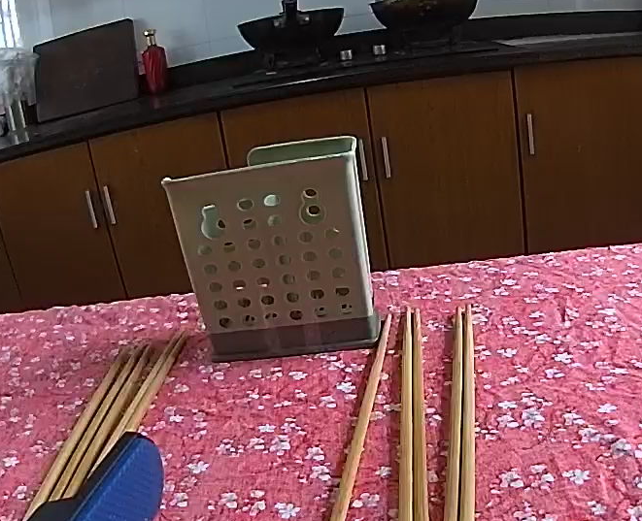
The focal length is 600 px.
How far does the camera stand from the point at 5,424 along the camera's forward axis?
1.339 feet

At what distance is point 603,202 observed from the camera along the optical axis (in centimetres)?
153.5

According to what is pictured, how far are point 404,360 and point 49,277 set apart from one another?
5.146ft

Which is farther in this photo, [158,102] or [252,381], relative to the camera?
[158,102]

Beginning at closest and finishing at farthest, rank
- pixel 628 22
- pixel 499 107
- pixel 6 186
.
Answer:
1. pixel 499 107
2. pixel 6 186
3. pixel 628 22

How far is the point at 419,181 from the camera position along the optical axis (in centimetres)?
154.7

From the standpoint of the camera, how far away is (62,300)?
171.8cm

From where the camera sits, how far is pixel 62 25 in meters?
1.990

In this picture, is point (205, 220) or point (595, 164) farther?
point (595, 164)

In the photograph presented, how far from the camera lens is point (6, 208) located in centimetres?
162.5

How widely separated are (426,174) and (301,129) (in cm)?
34.5

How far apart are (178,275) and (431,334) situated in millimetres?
1320

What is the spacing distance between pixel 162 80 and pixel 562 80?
130.5 cm

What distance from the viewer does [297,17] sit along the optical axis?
1533 millimetres

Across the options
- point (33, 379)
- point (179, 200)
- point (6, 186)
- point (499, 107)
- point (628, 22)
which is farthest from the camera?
point (628, 22)

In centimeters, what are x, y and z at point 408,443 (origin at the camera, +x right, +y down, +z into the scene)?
(4.6, 10.0, 31.5)

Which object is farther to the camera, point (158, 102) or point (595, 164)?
point (158, 102)

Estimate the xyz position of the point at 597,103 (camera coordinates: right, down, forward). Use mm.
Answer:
(725, -425, 1437)

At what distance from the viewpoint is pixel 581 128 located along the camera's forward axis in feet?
4.805

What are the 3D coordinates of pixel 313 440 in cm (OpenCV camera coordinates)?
(-0.6, 10.5, 34.1)

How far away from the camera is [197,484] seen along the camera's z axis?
31.9 centimetres

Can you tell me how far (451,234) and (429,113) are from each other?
1.091 ft

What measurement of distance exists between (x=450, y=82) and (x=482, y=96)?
9.0 cm
